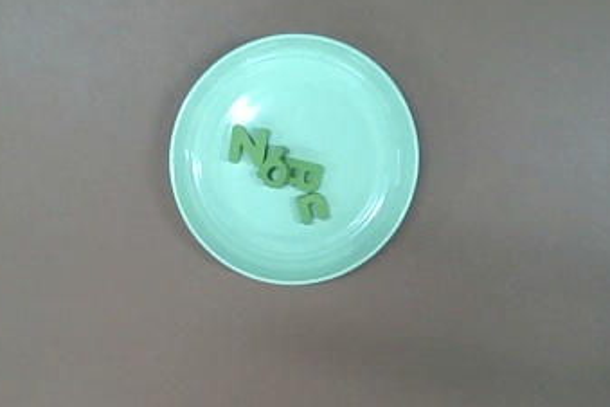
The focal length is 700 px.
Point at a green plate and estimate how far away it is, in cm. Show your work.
Location: (254, 193)
Endpoints: (206, 247), (382, 70)
Size in the image = √((382 - 206)² + (247 - 70)²) = 250 px
Actual size ≈ 19.9 cm
Distance from the camera = focal length · actual size / size in the image = 700 · 19.9 / 250 = 55.7 cm
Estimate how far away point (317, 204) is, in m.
0.581
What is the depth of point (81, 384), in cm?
63.4
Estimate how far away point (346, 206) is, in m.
0.583
